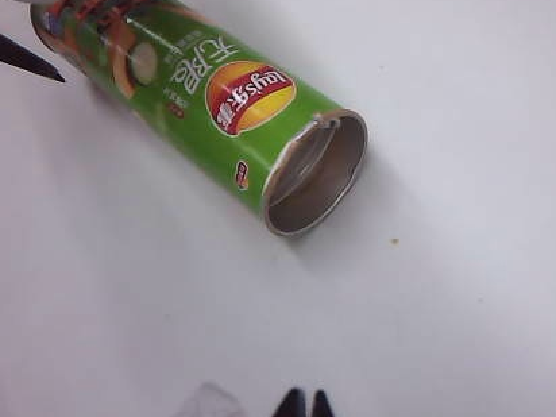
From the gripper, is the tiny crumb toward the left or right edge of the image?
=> right
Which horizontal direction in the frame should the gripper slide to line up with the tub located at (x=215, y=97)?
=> left
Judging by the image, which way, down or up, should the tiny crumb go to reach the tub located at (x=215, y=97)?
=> up
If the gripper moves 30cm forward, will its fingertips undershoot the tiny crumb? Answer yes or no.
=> No.
